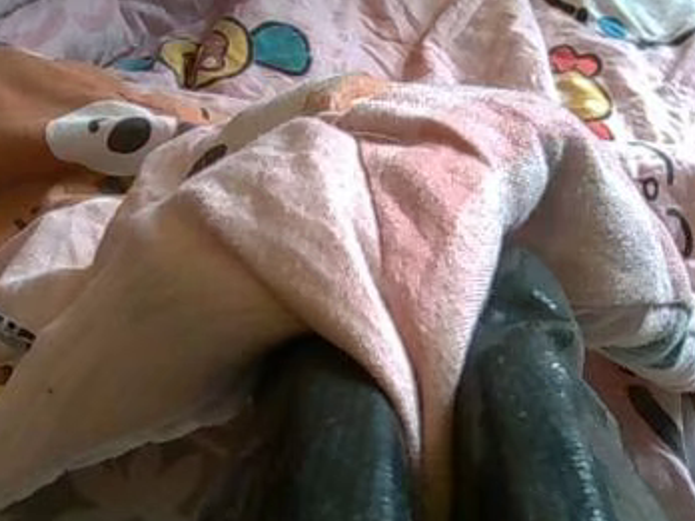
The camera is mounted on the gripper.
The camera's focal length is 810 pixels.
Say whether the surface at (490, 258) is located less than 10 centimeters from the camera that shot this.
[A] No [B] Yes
[B] Yes
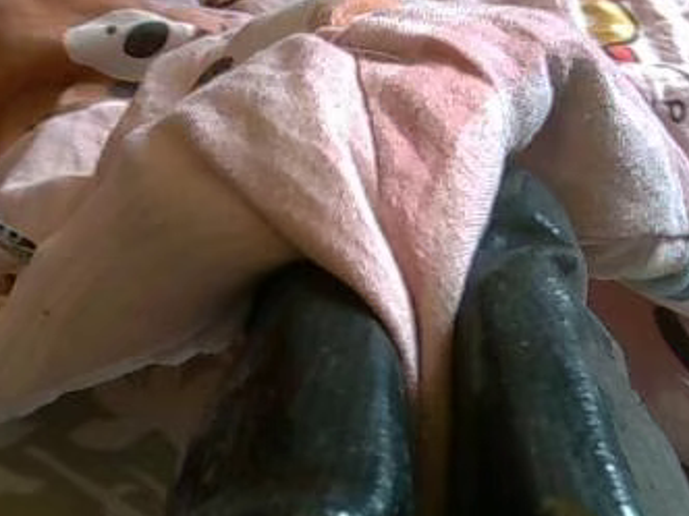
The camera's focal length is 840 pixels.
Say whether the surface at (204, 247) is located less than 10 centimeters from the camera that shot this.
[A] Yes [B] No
[A] Yes
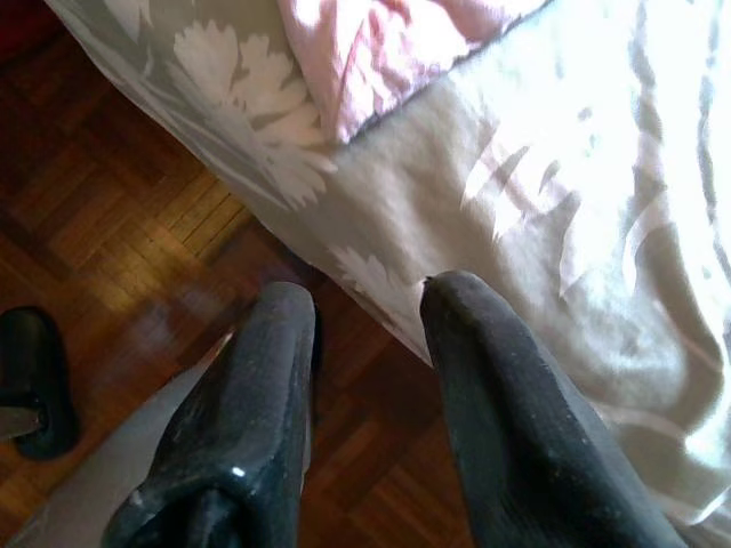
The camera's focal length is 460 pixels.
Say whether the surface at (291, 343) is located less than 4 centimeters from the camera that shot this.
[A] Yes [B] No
[B] No
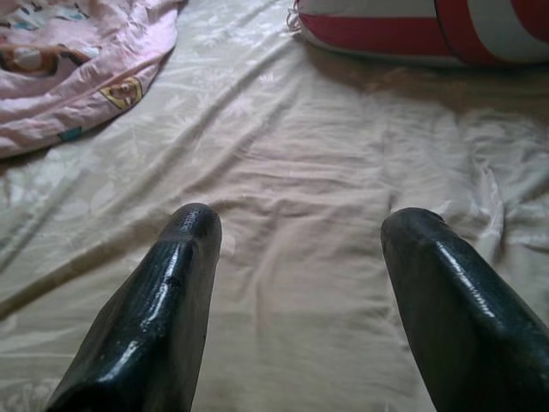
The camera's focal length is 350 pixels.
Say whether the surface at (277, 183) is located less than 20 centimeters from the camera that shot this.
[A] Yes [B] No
[B] No
